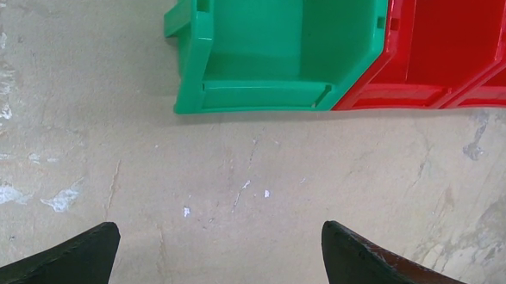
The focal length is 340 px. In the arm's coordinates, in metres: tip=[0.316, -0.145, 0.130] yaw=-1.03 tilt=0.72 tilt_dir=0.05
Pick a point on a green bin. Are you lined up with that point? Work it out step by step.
Green bin: at (277, 36)
Going straight down, the gripper lands at: (165, 176)
Offset right in the image ≈ 0.089 m
Offset up in the image ≈ 0.105 m
Image right, in the arm's axes = (cos(yaw), sin(yaw)) = (cos(-1.03), sin(-1.03)) = (0.515, -0.857)
Image up, in the arm's axes = (-sin(yaw), cos(yaw)) = (0.857, 0.515)
Move = offset right × image right + offset up × image up = 0.089 × (0.515, -0.857) + 0.105 × (0.857, 0.515) = (0.136, -0.022) m
Goal = tip + move = (0.316, -0.145) + (0.136, -0.022) = (0.452, -0.167) m
Length of the move = √(0.136² + (-0.022)²) = 0.138 m
Lined up (within 0.02 m)? 0.138 ≥ 0.02, so no
